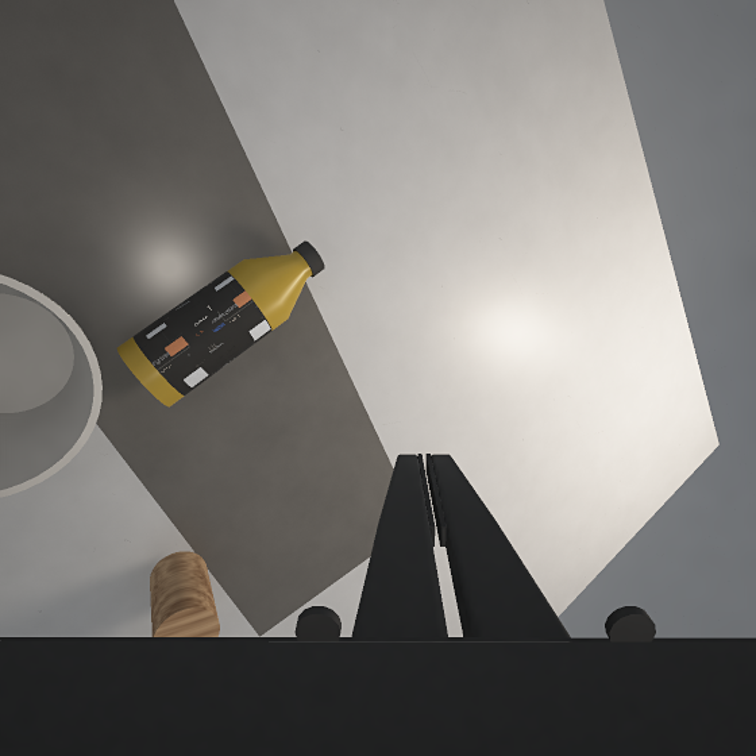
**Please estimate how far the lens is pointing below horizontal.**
60 deg

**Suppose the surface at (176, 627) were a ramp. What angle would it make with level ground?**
0 deg

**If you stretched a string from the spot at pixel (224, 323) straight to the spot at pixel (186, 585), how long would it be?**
9.5 in

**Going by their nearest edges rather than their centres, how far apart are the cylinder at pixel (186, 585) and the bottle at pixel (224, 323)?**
6.4 in

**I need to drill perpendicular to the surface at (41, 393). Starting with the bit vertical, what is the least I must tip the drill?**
1 deg

